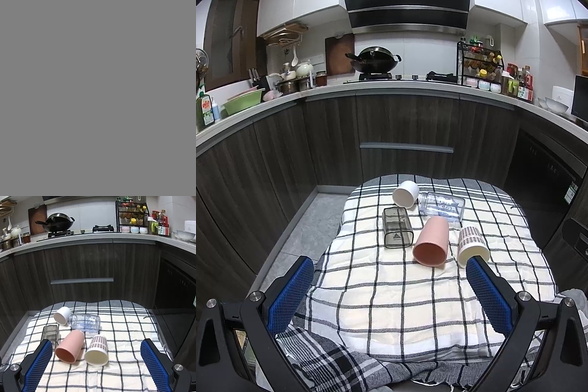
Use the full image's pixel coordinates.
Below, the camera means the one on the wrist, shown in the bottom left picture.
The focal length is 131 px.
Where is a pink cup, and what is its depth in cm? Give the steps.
Position in the image: (70, 346)
Endpoints: (61, 341), (80, 351)
Span in pixels = √((80 − 61)² + (351 − 341)²) = 21 px
Actual span ≈ 6.6 cm
Distance from the camera = focal length × actual span ÷ span in pixels = 131 × 6.6 ÷ 21 = 41.2 cm
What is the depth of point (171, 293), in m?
0.798
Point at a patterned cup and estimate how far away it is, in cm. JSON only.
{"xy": [97, 350], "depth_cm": 35.3}
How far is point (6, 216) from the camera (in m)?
1.124
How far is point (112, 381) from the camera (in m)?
0.331
